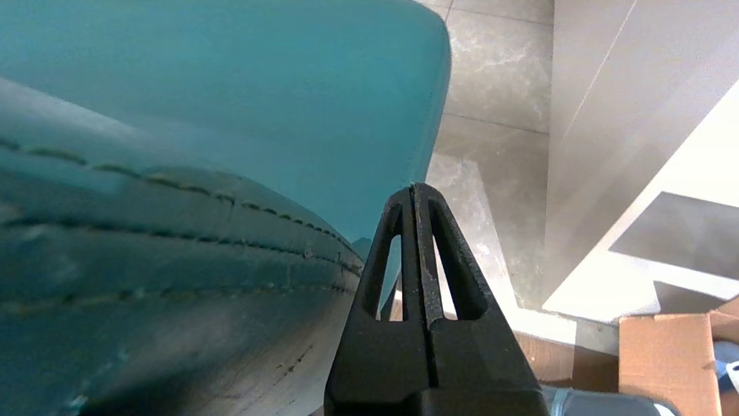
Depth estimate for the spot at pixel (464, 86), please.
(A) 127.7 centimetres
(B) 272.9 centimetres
(A)
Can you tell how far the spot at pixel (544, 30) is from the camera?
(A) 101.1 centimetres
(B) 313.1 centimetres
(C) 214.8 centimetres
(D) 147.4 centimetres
(D)
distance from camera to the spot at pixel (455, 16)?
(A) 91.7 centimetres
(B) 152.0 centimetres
(B)
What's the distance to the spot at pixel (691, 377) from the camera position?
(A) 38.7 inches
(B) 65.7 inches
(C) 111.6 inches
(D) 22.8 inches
(D)
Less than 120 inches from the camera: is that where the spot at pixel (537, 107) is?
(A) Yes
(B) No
(A)
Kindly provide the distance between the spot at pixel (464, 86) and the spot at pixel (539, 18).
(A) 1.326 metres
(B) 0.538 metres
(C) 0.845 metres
(B)
